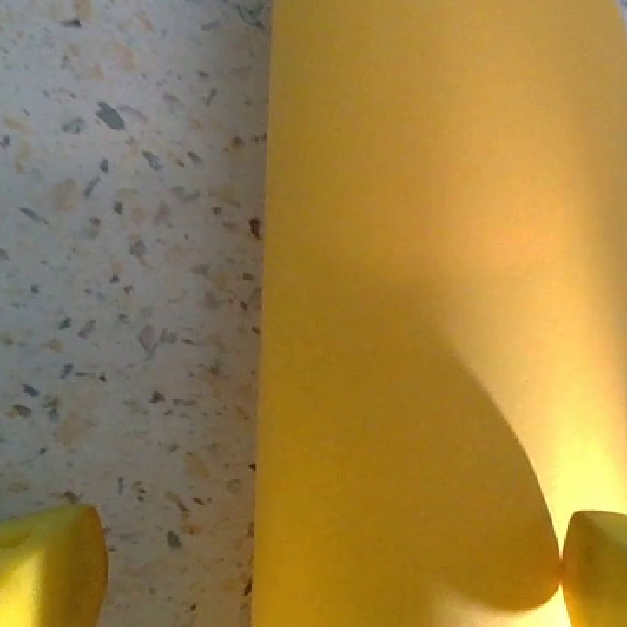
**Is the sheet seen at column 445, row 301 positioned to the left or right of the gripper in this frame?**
Right.

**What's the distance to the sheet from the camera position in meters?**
0.092 metres.

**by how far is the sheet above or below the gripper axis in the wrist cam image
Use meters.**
Up by 0.030 metres.

